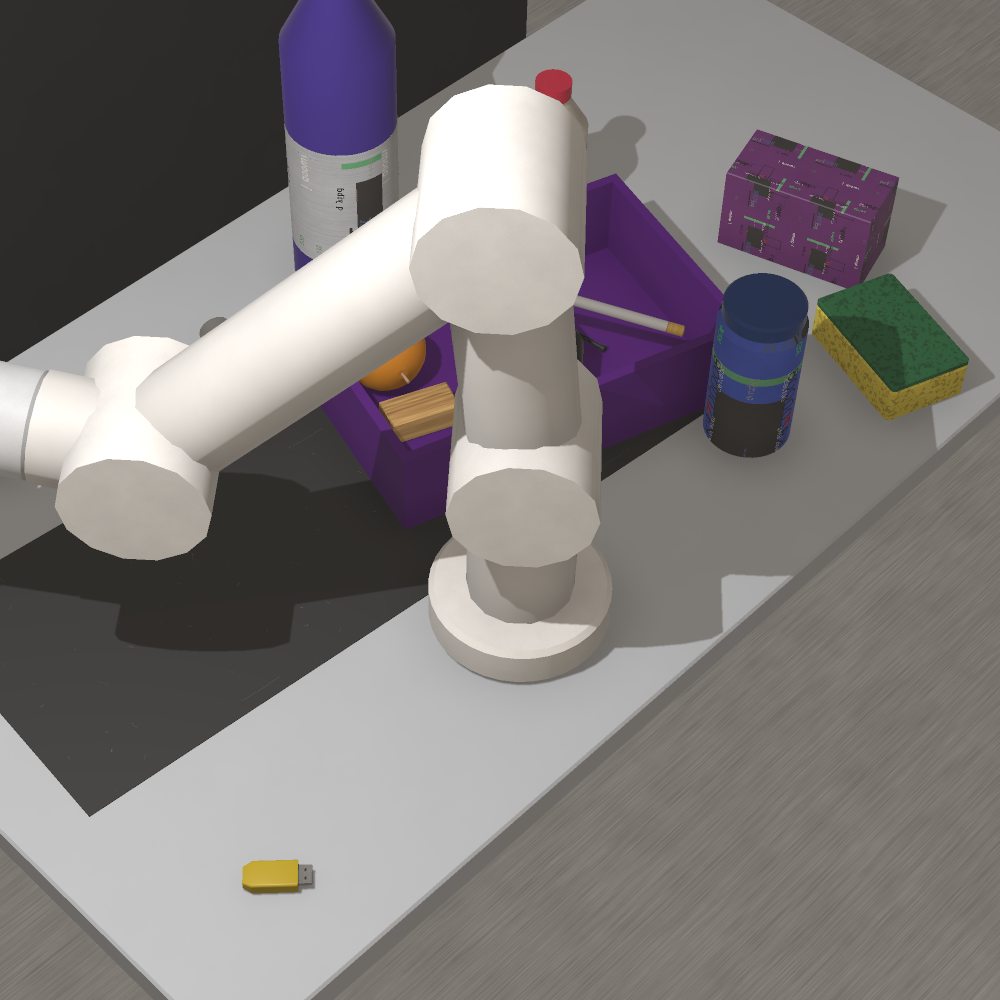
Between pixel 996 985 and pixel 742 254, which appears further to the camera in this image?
pixel 996 985

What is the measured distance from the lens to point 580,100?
1.939m

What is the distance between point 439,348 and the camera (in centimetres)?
172.5

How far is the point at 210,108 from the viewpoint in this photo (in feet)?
6.674

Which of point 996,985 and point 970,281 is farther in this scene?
point 996,985

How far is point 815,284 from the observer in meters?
1.788

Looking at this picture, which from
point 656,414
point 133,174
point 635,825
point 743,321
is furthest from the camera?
point 635,825

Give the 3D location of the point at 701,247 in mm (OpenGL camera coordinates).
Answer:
(170, 213, -1815)

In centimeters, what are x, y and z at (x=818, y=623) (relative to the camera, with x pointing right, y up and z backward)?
(34.3, -13.3, -231.5)

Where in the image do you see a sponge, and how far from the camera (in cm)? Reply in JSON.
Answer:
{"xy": [889, 346], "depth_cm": 168.7}

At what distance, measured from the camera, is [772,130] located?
1.917 metres

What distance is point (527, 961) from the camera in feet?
6.703

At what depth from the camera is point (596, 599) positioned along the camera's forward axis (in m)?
1.521

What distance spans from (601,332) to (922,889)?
0.713 meters

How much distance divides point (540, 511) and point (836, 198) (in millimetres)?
500

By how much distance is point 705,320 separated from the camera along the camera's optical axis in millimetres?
1695

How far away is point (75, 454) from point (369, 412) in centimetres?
28.3

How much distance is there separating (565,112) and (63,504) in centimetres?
40.6

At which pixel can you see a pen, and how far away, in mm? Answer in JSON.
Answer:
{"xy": [629, 316], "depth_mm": 1678}
